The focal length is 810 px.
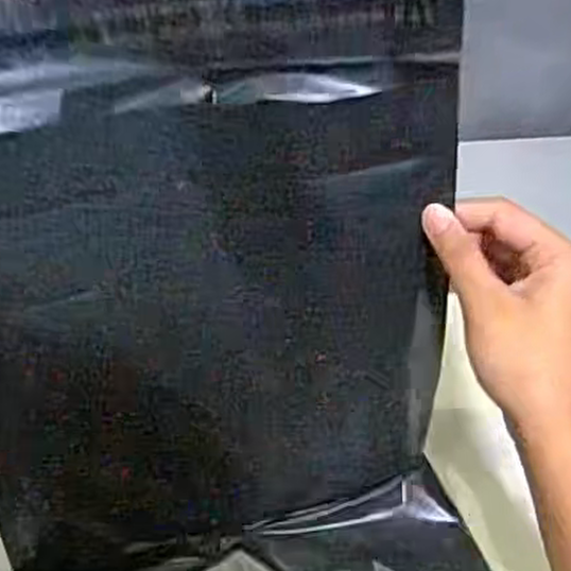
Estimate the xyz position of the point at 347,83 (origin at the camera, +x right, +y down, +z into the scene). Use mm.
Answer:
(31, -98, 412)

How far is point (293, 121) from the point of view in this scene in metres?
0.423

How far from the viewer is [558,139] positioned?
874 mm

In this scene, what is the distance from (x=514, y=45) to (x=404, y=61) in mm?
522

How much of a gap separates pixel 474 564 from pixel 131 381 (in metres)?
0.237

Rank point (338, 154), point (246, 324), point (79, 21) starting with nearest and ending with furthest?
point (79, 21), point (338, 154), point (246, 324)

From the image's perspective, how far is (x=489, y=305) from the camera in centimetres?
40.0

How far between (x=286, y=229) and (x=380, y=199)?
54 millimetres

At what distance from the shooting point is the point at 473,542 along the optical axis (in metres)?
0.497

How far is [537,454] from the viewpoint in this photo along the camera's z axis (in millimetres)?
384

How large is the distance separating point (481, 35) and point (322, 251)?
0.517m

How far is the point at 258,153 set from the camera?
0.432 m

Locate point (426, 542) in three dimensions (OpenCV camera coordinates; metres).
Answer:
(0.089, 0.163, 0.498)

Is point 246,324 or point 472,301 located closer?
point 472,301

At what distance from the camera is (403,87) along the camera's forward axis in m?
0.407

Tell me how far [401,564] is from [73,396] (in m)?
0.223

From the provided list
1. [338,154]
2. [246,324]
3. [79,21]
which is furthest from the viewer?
[246,324]

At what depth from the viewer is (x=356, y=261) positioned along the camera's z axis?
46.0cm

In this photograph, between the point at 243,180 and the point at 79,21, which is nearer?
the point at 79,21

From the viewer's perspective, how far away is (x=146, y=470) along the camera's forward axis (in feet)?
1.576

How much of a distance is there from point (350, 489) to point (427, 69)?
255mm

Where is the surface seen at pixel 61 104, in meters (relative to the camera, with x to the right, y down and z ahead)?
(-0.102, -0.082, 0.389)
